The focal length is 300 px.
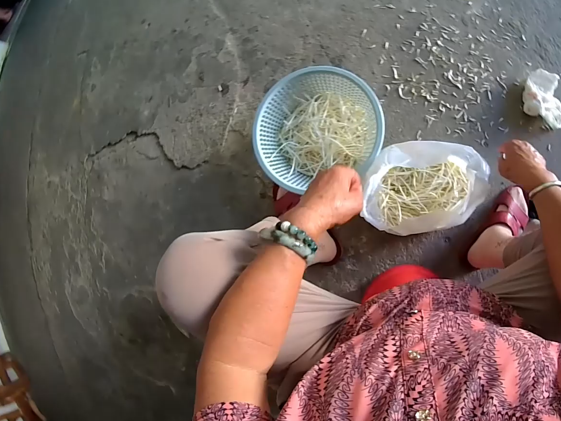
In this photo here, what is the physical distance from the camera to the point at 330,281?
0.739 meters

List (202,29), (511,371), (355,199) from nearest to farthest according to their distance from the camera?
(511,371), (355,199), (202,29)

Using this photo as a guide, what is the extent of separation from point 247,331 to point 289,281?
0.075 meters

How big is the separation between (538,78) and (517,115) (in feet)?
0.442

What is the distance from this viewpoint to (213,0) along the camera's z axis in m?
0.848

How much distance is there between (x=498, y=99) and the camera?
22.58 inches

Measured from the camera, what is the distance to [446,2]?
1.967 ft

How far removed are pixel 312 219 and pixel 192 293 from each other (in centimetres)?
16.3

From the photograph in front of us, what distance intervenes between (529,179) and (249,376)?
460 millimetres

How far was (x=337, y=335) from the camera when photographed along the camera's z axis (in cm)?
36.5

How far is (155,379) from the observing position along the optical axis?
3.708 ft

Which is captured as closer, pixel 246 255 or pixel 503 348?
pixel 503 348

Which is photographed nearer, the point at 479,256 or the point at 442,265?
the point at 479,256

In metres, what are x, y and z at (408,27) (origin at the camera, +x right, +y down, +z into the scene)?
(0.313, -0.507, 0.640)

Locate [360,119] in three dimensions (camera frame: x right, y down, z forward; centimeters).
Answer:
(18.0, -21.5, 65.8)

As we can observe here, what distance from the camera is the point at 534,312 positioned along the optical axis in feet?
0.902

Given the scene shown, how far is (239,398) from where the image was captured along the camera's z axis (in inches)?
9.40

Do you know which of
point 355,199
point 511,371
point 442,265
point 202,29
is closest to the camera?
point 511,371

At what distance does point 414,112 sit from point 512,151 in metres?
0.314

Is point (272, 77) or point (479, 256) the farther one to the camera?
point (272, 77)

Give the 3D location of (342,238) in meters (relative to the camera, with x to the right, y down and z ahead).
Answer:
(0.151, 0.069, 0.716)

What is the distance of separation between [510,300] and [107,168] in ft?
4.245

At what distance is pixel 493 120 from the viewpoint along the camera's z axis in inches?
22.92
